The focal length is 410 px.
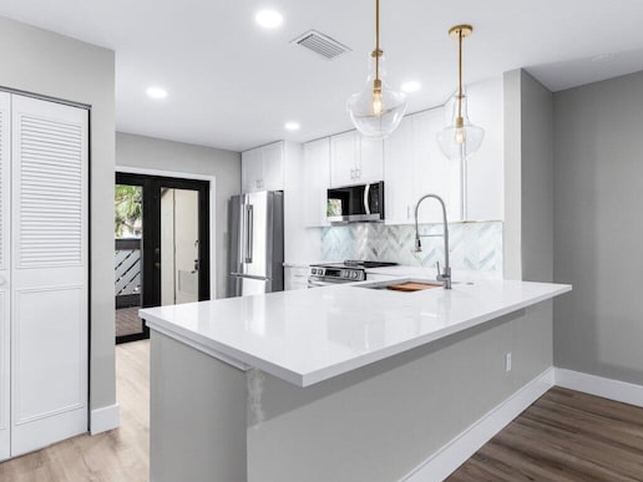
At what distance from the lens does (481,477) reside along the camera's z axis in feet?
6.90

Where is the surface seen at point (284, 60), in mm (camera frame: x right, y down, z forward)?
(-254, -1242, 2769)

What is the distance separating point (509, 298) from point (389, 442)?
2.88ft

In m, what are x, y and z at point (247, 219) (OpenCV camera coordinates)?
(-0.93, -0.27, 5.05)

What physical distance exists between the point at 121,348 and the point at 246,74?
11.1 feet

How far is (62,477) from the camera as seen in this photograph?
2.07 m

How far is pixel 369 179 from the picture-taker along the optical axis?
4288mm

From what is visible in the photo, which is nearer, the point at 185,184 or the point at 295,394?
the point at 295,394

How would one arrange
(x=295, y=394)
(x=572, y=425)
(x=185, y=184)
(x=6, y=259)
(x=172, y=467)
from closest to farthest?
(x=295, y=394), (x=172, y=467), (x=6, y=259), (x=572, y=425), (x=185, y=184)

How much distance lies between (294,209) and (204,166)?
1365 mm

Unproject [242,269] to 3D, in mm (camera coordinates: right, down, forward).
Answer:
(-1014, 365, 5158)

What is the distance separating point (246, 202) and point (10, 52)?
3.01 metres

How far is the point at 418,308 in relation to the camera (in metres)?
1.73

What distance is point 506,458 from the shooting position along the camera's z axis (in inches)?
90.0

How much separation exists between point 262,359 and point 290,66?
2390 millimetres

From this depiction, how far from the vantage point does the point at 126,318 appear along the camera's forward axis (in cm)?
491

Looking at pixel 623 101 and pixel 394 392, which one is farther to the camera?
pixel 623 101

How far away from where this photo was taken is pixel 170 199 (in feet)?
16.6

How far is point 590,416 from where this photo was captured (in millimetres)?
2866

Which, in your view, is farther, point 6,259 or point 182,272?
point 182,272

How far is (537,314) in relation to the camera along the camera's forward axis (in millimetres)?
3196

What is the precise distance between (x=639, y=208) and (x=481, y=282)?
147cm

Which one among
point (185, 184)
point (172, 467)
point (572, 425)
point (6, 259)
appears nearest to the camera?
point (172, 467)
